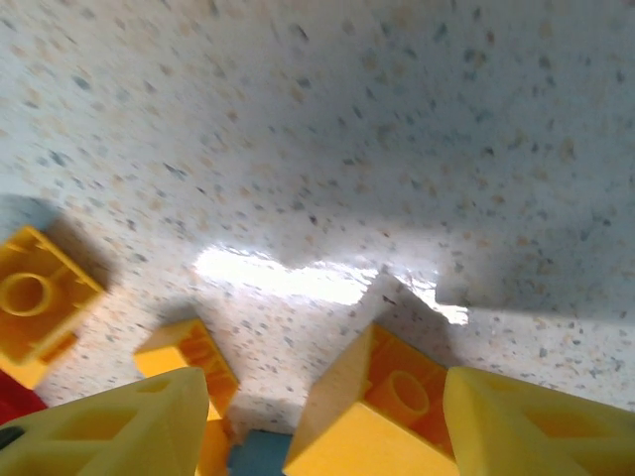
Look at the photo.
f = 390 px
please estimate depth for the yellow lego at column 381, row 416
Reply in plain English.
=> The camera is separated from the yellow lego at column 381, row 416 by 0.09 meters.
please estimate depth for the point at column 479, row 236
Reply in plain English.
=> The camera is separated from the point at column 479, row 236 by 0.10 meters.
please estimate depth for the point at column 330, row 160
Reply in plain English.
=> The camera is separated from the point at column 330, row 160 by 0.10 meters.
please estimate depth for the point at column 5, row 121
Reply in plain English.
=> The camera is separated from the point at column 5, row 121 by 0.12 meters.
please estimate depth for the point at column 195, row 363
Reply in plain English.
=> The camera is separated from the point at column 195, row 363 by 0.12 meters.
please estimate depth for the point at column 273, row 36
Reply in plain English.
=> The camera is separated from the point at column 273, row 36 by 0.09 meters.
